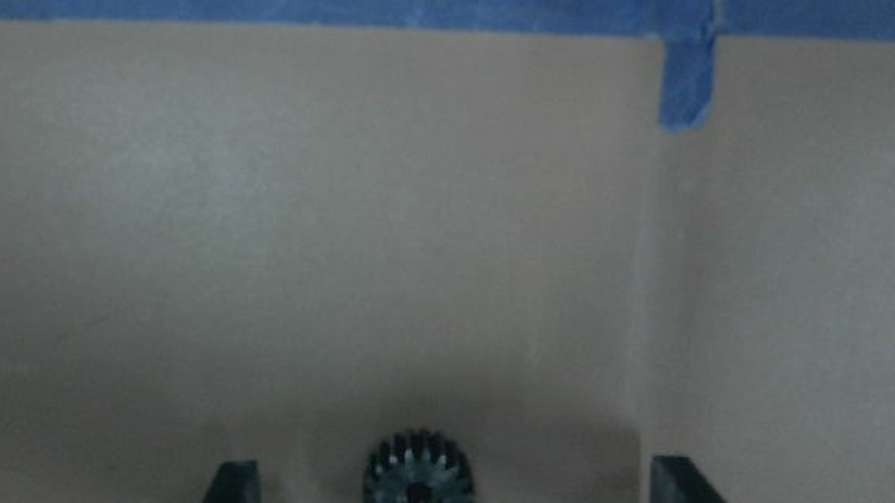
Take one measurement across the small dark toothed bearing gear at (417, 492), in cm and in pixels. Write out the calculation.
True size ≈ 2.2 cm
Opposite edges: (363, 492), (472, 492)
Size in pixels = 472 - 363 = 109 px
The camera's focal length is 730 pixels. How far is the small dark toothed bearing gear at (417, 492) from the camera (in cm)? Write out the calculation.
Depth = focal length × true size / size in pixels = 730 × 2.2 / 109 = 14.7 cm
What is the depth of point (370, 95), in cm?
13.8
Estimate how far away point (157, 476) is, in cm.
14.8
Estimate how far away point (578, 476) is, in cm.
14.9
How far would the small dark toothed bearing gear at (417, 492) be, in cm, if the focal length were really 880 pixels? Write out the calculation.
Depth = focal length × true size / size in pixels = 880 × 2.2 / 109 = 17.8 cm
